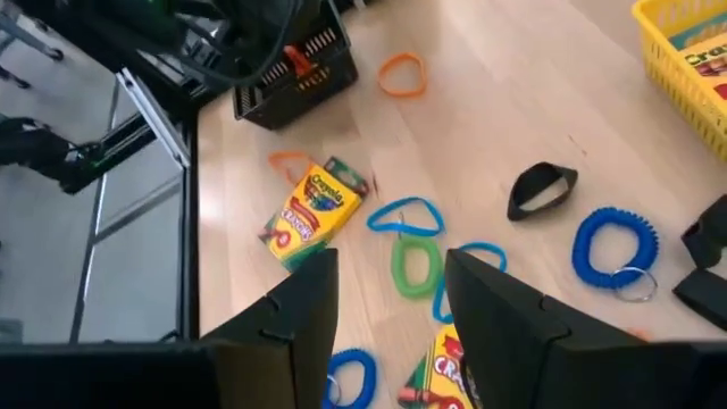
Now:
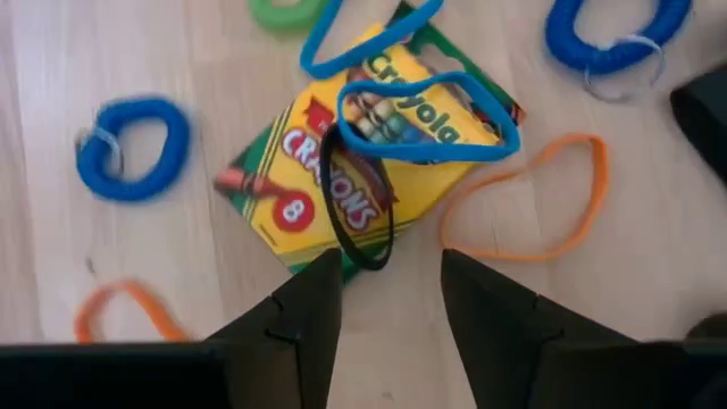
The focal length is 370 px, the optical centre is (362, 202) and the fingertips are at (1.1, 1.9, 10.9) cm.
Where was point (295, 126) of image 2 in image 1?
[440, 355]
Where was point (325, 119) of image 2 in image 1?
[456, 347]
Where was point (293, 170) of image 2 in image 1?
[445, 384]
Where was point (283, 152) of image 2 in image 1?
[436, 372]
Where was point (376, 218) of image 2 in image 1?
out of view
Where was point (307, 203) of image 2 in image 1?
[459, 405]
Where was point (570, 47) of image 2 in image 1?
[592, 275]
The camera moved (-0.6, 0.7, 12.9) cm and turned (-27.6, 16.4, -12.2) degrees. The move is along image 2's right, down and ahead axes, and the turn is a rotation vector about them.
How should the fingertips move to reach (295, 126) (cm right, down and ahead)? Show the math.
Match in image 1: (440, 355)
Lens distortion: small
With the camera's turn undone = (440, 355) rotated by (27.6, -16.4, 12.2) degrees = (317, 169)
Parallax in y = 169 - 126 = 43 px
Pixels from centre = 169 - 202 = -33 px
Depth = (focal length * move down - pixels from centre * move ahead) / parallax = (370 * 0.7 - (-33) * 12.9) / 43 = (259 - (-425.7)) / 43 = 684.7 / 43 = 15.9 cm
Right of the camera = (x - centre x) * depth / focal length = (295 - 362) * 15.9 / 370 = -2.9 cm
Down from the camera = (y - centre y) * depth / focal length = (126 - 202) * 15.9 / 370 = -3.3 cm
From the fingertips = (right, down, depth) - fingertips = (-2.9, -3.3, 15.9) - (1.1, 1.9, 10.9) = (-4.0, -5.2, 5.0) cm
Between the fingers? no
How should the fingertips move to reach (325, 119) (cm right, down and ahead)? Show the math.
Match in image 1: (456, 347)
Lens distortion: small
With the camera's turn undone = (456, 347) rotated by (27.6, -16.4, 12.2) degrees = (333, 165)
Parallax in y = 165 - 119 = 46 px
Pixels from centre = 165 - 202 = -37 px
Depth = (focal length * move down - pixels from centre * move ahead) / parallax = (370 * 0.7 - (-37) * 12.9) / 46 = (259 - (-477.3)) / 46 = 736.3 / 46 = 16.0 cm
Right of the camera = (x - centre x) * depth / focal length = (325 - 362) * 16.0 / 370 = -1.6 cm
Down from the camera = (y - centre y) * depth / focal length = (119 - 202) * 16.0 / 370 = -3.6 cm
From the fingertips = (right, down, depth) - fingertips = (-1.6, -3.6, 16.0) - (1.1, 1.9, 10.9) = (-2.7, -5.5, 5.1) cm
Between the fingers? no
